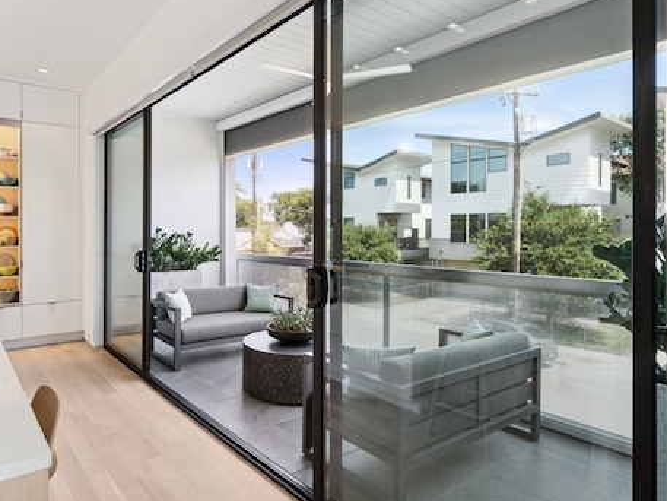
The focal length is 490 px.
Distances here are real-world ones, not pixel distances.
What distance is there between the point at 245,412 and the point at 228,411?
124mm

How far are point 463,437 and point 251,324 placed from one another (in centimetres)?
341

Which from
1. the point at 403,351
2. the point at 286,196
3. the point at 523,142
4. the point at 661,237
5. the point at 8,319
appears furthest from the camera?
the point at 286,196

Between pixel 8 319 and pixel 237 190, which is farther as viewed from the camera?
pixel 237 190

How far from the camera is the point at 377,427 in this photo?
6.14 feet

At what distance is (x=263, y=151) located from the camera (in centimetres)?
629

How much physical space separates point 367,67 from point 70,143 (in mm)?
4090

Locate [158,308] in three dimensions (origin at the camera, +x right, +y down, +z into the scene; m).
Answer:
(-1.70, 0.56, 4.57)

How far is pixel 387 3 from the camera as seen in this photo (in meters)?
1.76

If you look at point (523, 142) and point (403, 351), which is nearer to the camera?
point (523, 142)

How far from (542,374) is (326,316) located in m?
0.92

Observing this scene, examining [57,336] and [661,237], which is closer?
[661,237]

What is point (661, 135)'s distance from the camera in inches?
45.1

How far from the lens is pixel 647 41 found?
1152mm

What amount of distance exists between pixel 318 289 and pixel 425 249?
0.55 metres

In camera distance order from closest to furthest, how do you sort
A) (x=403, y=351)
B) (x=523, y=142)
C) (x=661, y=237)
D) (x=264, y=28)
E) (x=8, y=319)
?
(x=661, y=237), (x=523, y=142), (x=403, y=351), (x=264, y=28), (x=8, y=319)

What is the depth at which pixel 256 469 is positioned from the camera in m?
2.54

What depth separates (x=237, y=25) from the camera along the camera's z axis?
227 cm

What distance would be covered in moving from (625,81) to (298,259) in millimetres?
4882

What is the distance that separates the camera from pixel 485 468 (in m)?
1.54

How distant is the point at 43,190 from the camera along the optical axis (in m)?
4.59

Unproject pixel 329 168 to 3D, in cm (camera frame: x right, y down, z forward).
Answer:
(-2, -35, 205)

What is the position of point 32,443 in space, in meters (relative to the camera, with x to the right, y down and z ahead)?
(-0.52, 0.34, 0.81)
